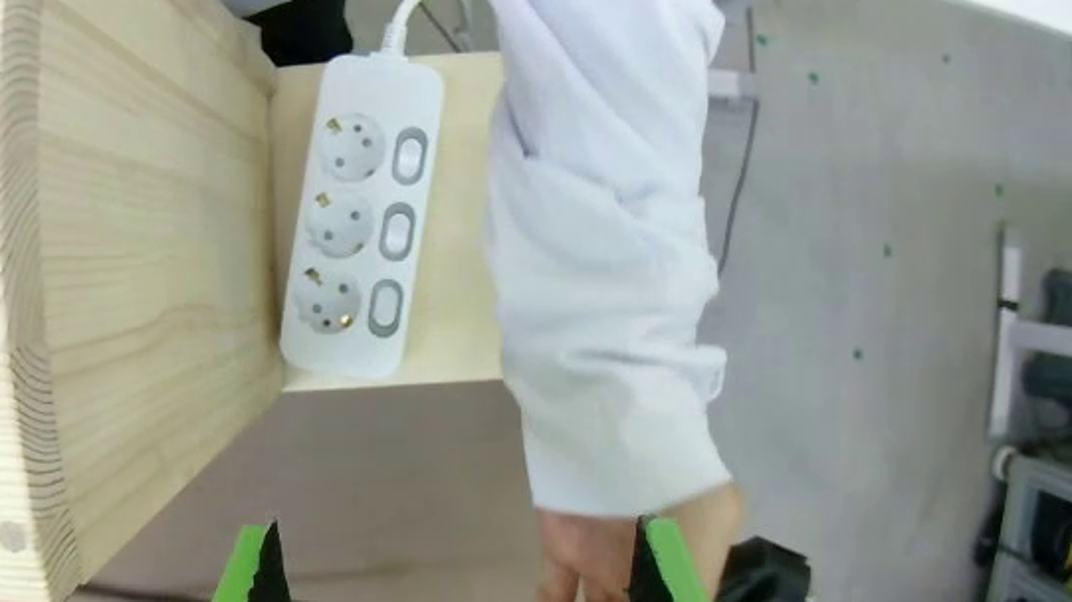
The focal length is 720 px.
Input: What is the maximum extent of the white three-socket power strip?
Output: Around 0.179 m.
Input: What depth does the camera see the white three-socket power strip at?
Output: Around 0.375 m.
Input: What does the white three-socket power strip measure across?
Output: Around 0.068 m.
